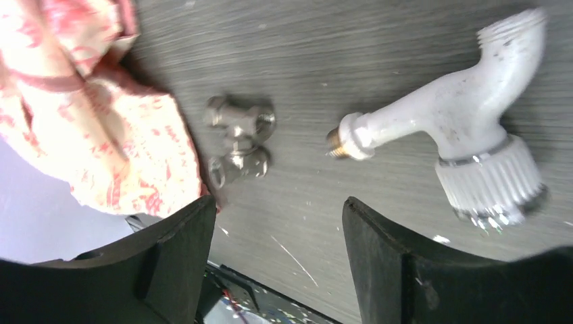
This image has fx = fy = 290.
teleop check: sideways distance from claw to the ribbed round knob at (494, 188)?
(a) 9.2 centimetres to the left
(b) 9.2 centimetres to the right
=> b
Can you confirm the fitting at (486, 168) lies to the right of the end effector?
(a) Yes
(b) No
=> a
